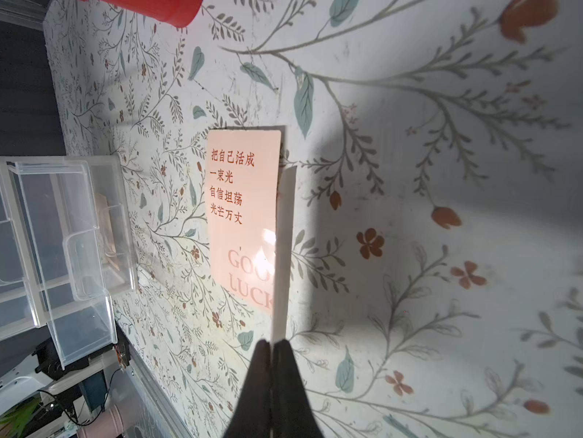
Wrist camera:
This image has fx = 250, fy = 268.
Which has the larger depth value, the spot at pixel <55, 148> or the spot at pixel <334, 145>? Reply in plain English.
the spot at pixel <55, 148>
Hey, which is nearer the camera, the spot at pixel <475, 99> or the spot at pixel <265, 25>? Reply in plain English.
The spot at pixel <475, 99>, I think.
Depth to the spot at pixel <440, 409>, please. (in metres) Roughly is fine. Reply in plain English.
Roughly 0.14 m from the viewpoint.
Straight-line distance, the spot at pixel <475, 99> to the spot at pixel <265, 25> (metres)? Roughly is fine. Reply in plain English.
That's roughly 0.13 m.
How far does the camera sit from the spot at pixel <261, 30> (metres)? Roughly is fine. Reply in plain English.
It's about 0.16 m away.
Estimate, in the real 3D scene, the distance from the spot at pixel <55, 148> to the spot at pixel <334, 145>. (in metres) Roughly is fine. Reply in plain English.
I get 0.93 m.
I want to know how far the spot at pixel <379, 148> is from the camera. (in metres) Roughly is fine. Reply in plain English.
Somewhere near 0.13 m.
